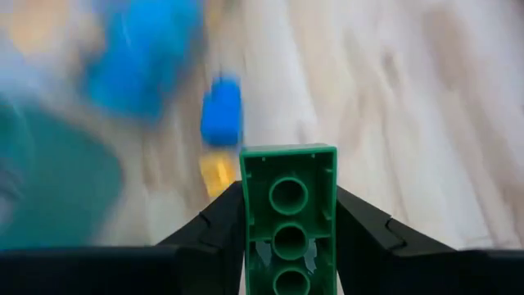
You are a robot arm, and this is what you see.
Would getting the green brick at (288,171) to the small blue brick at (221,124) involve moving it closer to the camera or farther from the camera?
Farther.
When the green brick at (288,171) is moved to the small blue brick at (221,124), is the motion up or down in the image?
Up.
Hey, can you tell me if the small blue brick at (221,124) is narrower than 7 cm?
Yes.
